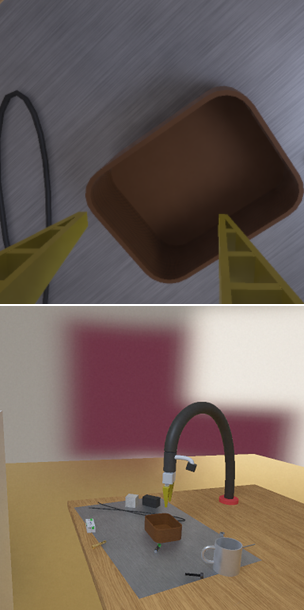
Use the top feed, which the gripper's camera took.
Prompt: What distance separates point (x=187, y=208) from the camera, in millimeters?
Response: Point (x=187, y=208) sits about 251 mm away.

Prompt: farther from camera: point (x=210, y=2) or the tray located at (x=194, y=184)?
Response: Probably the tray located at (x=194, y=184).

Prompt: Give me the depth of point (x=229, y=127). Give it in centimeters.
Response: That's 22.6 cm.

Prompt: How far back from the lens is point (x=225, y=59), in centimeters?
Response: I'd say 21.7 cm.

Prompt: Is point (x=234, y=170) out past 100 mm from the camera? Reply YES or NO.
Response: YES.

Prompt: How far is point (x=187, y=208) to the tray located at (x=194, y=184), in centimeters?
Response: It comes to 2.1 cm.

